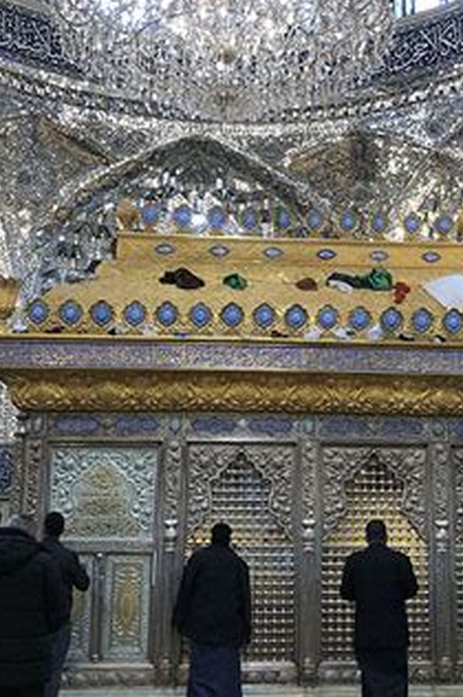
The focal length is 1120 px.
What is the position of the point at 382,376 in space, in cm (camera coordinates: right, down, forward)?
(75, 14, 557)

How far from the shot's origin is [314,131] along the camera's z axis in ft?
32.6

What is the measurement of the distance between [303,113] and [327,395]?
484cm

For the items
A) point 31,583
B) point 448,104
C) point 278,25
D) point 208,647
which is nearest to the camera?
point 31,583

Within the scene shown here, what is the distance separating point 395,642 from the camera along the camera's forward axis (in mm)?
4782

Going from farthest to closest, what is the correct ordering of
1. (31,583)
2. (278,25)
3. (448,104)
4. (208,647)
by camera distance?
(448,104) > (278,25) > (208,647) > (31,583)

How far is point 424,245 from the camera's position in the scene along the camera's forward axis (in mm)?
6554

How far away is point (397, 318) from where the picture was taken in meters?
5.64

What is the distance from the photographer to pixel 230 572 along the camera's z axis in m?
5.00

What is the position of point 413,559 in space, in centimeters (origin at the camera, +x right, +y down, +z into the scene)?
(91, 105, 566)

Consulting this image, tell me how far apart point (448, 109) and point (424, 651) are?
16.9 ft

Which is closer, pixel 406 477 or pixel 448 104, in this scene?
pixel 406 477

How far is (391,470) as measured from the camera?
18.8 feet

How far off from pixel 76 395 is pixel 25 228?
4.48 m

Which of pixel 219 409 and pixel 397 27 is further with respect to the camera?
pixel 397 27

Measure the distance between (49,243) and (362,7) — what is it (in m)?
3.84

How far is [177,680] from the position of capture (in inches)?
215

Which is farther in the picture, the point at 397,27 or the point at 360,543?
the point at 397,27

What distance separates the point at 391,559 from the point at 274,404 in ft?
3.64

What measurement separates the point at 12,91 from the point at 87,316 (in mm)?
4379

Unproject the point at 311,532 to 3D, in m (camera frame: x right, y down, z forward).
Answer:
(0.40, 0.91, 5.64)

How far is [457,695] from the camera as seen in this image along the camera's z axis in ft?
17.9

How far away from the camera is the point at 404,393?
5.64 m
